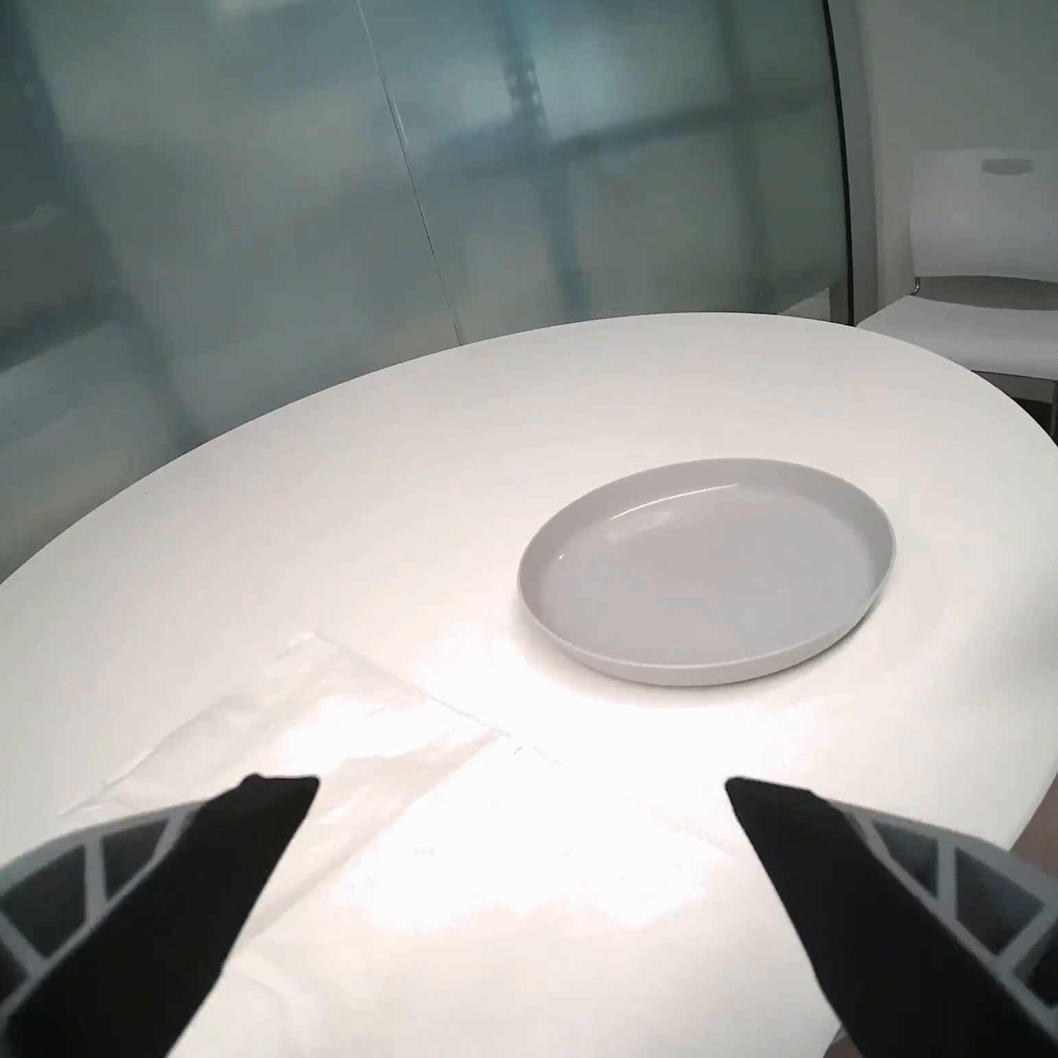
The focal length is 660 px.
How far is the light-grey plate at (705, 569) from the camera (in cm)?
32.0
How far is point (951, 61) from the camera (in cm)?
129.5
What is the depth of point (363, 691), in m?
0.334
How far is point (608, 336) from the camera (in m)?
0.755
